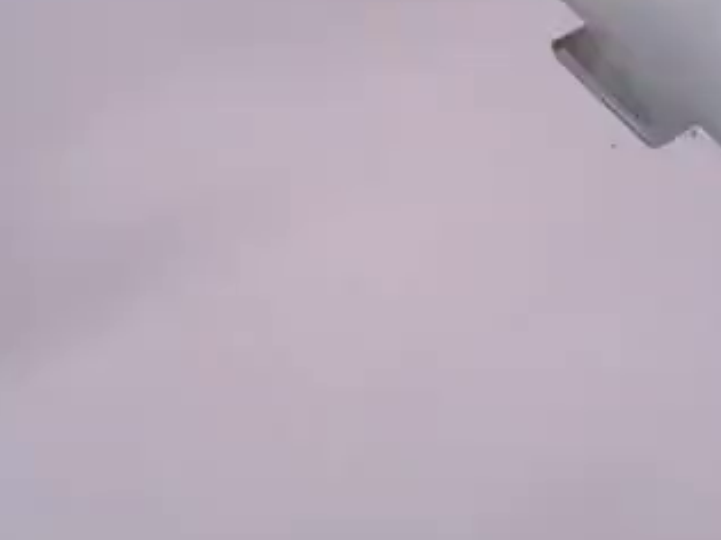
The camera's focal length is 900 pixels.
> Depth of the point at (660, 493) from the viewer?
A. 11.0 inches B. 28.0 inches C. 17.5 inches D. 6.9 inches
A. 11.0 inches
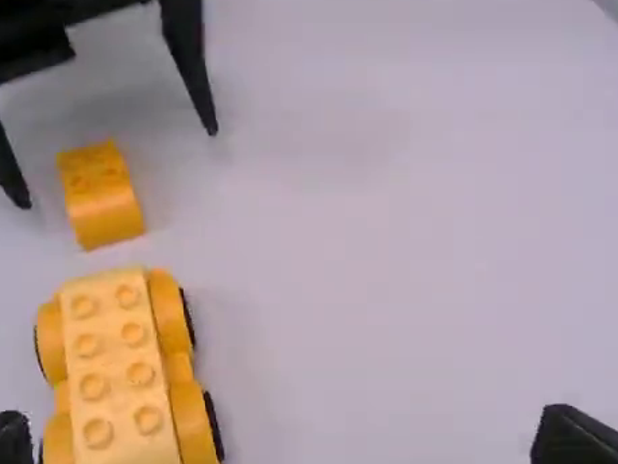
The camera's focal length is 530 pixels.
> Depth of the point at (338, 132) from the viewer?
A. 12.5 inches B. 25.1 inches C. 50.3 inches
A. 12.5 inches
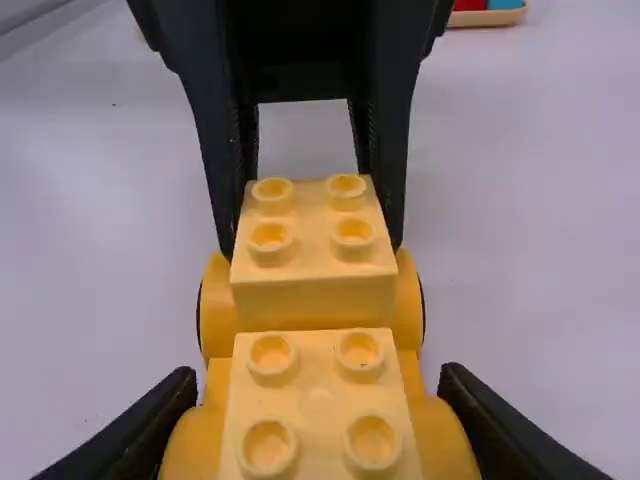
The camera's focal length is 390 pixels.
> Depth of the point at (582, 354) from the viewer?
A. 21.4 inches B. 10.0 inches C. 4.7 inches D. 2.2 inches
C. 4.7 inches
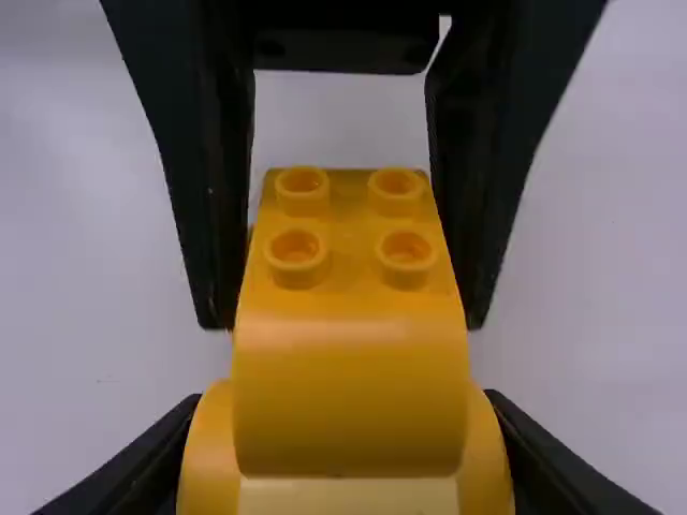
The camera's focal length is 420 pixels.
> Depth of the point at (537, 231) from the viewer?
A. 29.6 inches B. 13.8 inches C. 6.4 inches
C. 6.4 inches
